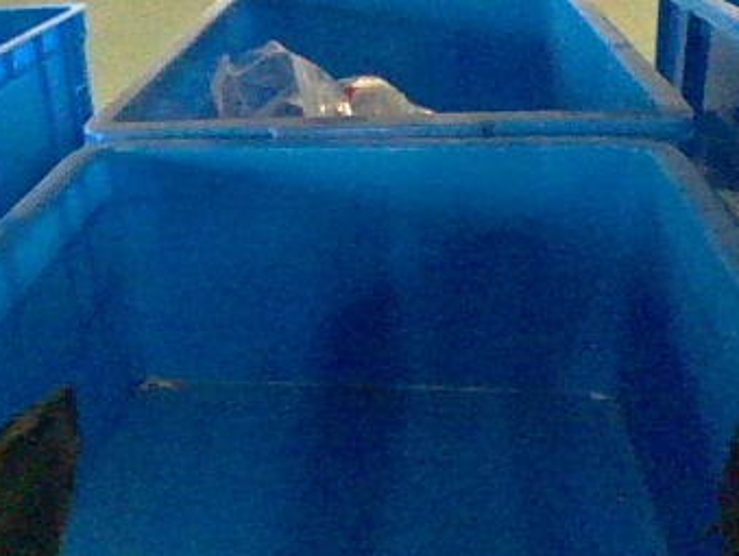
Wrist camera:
(1) Point to an empty blue bin, then give the depth in centimeters. If something is missing from the image, reply "null".
Solution: (369,533), 44.0 centimetres
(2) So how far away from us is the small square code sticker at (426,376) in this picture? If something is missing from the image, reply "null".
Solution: null
